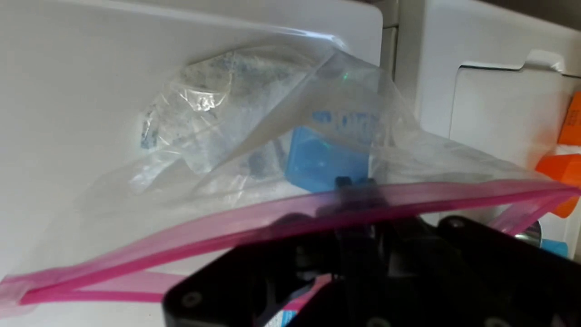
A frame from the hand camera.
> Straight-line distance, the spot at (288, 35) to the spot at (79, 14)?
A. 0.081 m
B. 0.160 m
B.
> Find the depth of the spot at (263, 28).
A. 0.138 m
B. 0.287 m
B.
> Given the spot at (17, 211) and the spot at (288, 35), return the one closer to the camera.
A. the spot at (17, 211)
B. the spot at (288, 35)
A.
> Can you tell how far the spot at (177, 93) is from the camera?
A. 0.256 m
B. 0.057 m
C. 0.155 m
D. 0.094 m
A.
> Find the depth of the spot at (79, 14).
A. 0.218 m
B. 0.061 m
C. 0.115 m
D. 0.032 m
A.
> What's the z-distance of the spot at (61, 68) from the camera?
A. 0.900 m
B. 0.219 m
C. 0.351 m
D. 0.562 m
B.
